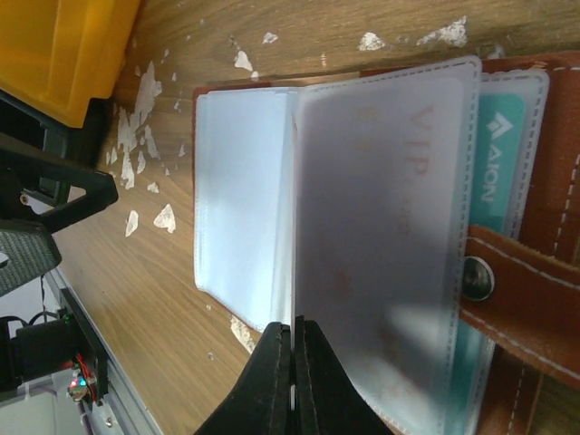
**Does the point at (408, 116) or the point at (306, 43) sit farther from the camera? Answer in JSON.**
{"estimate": "point at (306, 43)"}

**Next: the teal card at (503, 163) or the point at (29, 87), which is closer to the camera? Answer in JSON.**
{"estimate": "teal card at (503, 163)"}

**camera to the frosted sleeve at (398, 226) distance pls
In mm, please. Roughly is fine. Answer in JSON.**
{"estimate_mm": 89}

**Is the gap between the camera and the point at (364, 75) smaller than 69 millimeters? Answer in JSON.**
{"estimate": false}

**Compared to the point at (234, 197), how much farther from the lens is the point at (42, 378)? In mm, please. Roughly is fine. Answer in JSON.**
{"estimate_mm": 543}

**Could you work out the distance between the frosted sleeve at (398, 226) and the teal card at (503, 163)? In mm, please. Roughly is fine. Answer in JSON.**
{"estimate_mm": 27}

